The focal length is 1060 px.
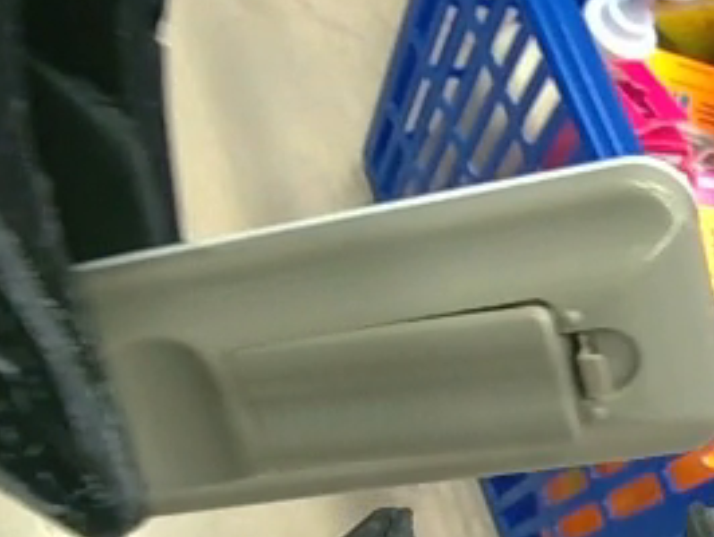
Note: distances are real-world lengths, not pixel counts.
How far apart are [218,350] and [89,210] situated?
1.60 inches

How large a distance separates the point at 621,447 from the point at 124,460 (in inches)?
3.30

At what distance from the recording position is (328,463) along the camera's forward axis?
17.6 centimetres

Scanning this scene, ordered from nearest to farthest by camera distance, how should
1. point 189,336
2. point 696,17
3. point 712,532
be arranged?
point 712,532, point 189,336, point 696,17

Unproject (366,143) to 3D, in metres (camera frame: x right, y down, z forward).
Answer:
(0.006, -0.057, 0.511)

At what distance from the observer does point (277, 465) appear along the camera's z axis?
0.592 ft

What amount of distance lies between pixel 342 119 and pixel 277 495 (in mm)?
367

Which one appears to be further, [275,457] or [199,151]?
[199,151]

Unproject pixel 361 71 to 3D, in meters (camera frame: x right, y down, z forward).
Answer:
(0.004, -0.097, 0.554)

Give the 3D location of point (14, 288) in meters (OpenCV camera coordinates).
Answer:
(-0.049, 0.004, 0.166)

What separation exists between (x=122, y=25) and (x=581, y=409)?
9.7 cm

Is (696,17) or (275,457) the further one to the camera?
(696,17)

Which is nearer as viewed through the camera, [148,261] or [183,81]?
[148,261]

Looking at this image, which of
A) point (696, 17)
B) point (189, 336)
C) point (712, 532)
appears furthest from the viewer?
point (696, 17)

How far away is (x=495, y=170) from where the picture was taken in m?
0.392

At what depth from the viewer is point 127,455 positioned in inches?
7.34

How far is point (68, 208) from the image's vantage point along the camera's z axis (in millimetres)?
200

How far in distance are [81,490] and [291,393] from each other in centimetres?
4.1

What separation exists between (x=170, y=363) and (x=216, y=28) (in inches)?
15.02

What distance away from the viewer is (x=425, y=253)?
162 millimetres

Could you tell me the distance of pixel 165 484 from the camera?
0.627 feet

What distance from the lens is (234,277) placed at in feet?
0.573

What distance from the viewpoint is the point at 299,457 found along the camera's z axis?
0.585 feet
